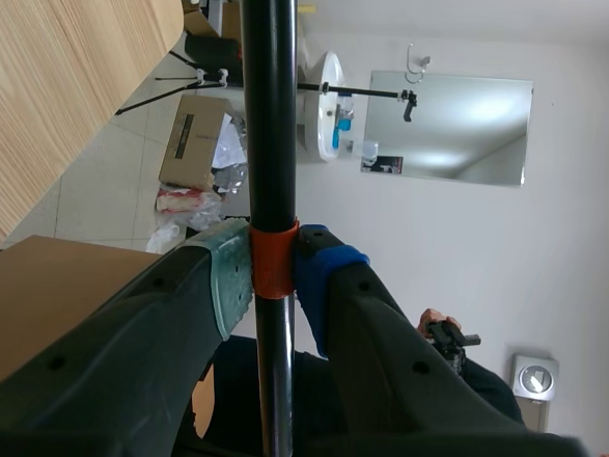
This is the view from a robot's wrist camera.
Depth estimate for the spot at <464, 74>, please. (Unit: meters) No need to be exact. 2.3m
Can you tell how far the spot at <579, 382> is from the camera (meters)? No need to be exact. 2.3m
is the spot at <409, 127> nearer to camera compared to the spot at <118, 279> nope
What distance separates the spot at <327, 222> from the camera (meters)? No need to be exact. 2.5m
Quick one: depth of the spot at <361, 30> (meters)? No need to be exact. 2.4m
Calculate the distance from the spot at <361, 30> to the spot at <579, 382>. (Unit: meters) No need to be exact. 2.4m
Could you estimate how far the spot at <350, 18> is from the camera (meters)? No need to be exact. 2.3m
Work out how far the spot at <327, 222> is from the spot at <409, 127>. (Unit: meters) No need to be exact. 0.7m
